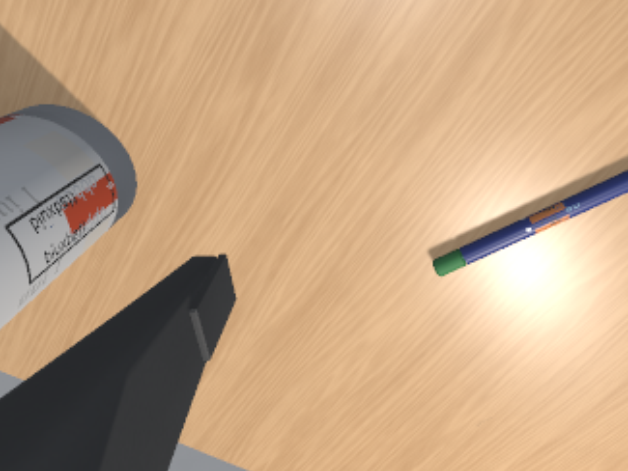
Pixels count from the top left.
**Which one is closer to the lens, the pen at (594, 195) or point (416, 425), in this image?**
pen at (594, 195)

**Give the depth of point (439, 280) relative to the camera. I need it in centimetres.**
20.1

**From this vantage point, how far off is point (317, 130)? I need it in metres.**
0.174

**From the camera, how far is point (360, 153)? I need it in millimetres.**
176

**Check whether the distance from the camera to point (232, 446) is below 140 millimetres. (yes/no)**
No.

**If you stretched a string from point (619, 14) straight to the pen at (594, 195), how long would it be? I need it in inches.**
2.6

